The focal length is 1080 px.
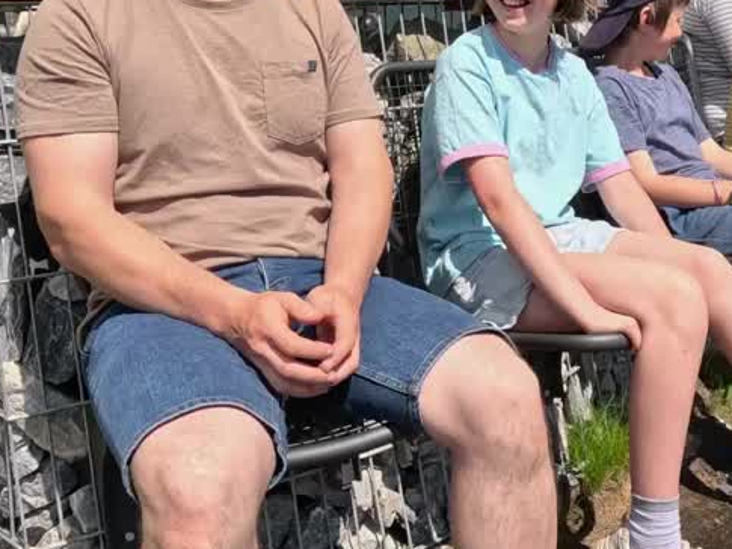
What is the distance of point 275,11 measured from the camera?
2820 mm

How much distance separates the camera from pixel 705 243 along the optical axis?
398 cm

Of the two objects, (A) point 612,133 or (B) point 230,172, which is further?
(A) point 612,133

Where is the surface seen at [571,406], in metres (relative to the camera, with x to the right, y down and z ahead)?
(0.76, 0.49, 3.98)

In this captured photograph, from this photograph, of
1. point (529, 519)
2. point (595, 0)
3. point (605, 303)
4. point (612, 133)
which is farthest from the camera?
point (595, 0)

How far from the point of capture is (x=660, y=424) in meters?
2.89

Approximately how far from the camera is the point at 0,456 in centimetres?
315

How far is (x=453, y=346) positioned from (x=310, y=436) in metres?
0.41

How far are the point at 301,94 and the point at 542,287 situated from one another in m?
0.83

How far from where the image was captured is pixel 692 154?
417cm

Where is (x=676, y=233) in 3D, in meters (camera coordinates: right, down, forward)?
(1.21, -0.16, 4.08)

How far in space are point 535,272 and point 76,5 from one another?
1321 mm

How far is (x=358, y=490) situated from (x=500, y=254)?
0.92 meters

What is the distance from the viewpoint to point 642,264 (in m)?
3.01

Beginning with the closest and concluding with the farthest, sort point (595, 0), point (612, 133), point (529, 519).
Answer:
point (529, 519) < point (612, 133) < point (595, 0)

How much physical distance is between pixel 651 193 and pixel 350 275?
1.72 metres

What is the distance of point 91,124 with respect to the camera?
2567mm

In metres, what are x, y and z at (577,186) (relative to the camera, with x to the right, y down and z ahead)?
(0.68, -0.28, 3.43)

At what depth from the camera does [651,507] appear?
9.50ft

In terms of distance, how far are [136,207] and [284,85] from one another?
0.46 m

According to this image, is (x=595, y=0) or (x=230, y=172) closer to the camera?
(x=230, y=172)

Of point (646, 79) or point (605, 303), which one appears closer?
point (605, 303)

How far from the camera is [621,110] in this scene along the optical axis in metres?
3.95
